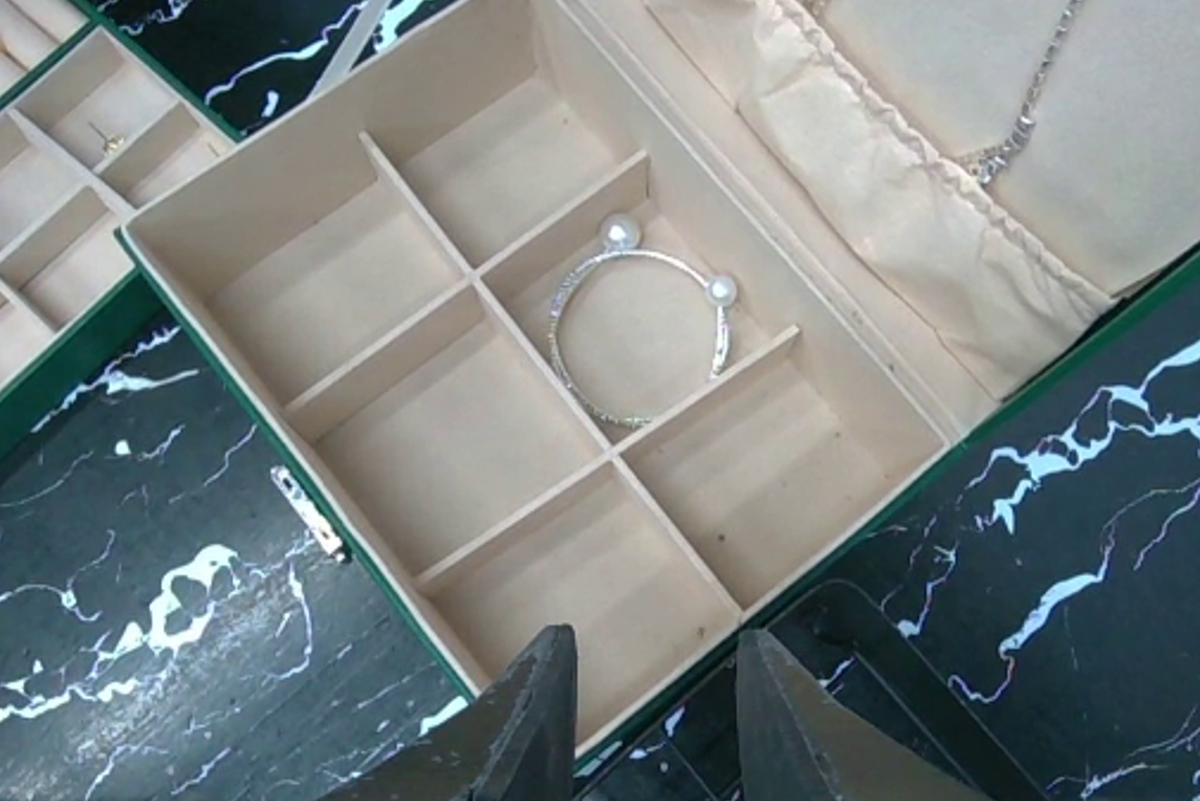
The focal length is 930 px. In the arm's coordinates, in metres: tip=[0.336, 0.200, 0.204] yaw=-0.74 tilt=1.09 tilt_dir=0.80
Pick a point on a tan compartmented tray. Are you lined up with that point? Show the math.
Tan compartmented tray: at (8, 250)
Going straight down, the gripper lands at: (632, 698)
Offset right in the image ≈ -0.228 m
Offset up in the image ≈ 0.162 m
Image right, in the arm's axes = (cos(yaw), sin(yaw)) = (cos(-0.74), sin(-0.74)) = (0.738, -0.674)
Image up, in the arm's axes = (-sin(yaw), cos(yaw)) = (0.674, 0.738)
Move = offset right * image right + offset up * image up = -0.228 * (0.738, -0.674) + 0.162 * (0.674, 0.738) = (-0.059, 0.273) m
Goal = tip + move = (0.336, 0.200) + (-0.059, 0.273) = (0.277, 0.473) m
Length of the move = sqrt((-0.059)^2 + 0.273^2) = 0.279 m
Lined up (within 0.02 m)? 0.279 >= 0.02, so no
